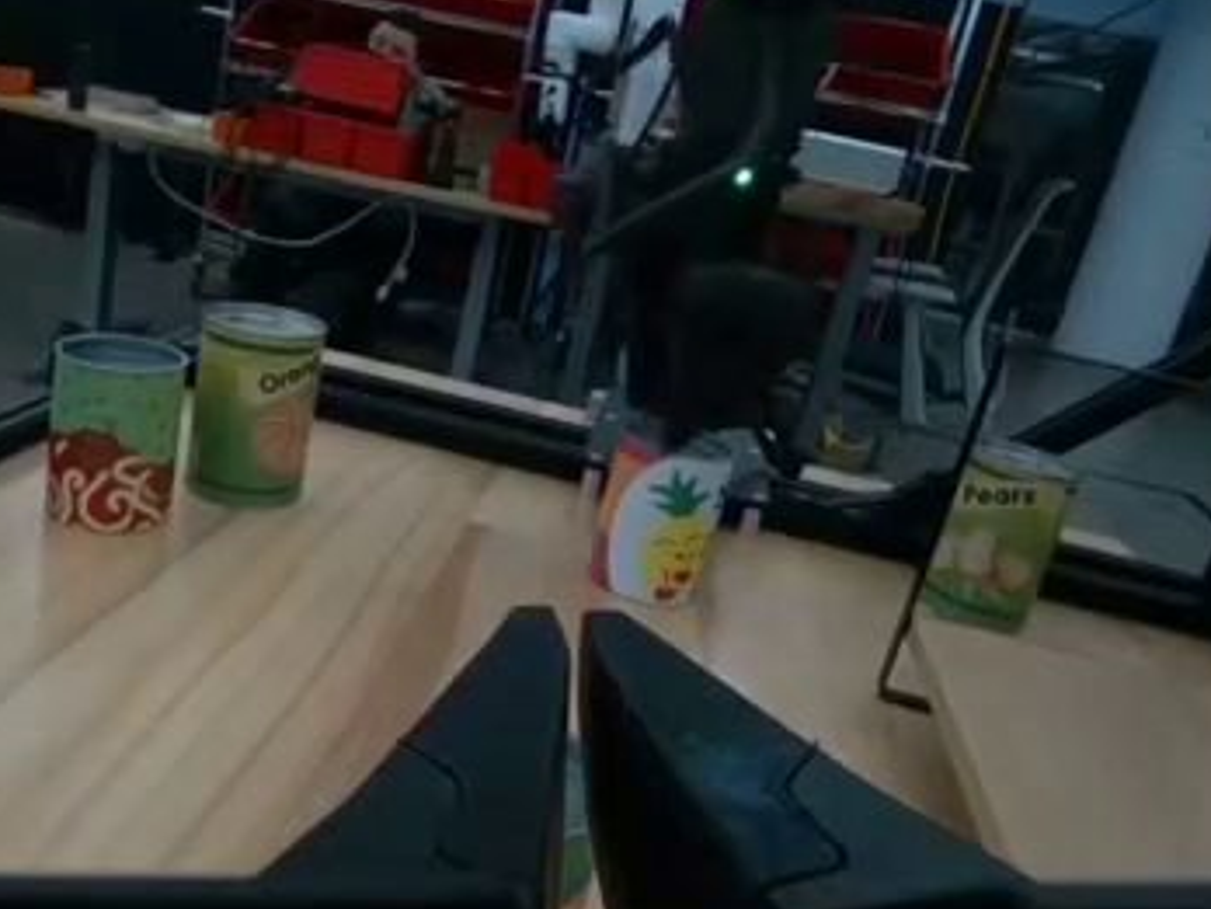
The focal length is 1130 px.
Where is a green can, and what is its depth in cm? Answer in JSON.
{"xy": [259, 363], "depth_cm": 60.5}
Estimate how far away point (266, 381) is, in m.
0.610
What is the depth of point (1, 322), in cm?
383.6
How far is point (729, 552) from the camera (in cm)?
70.5
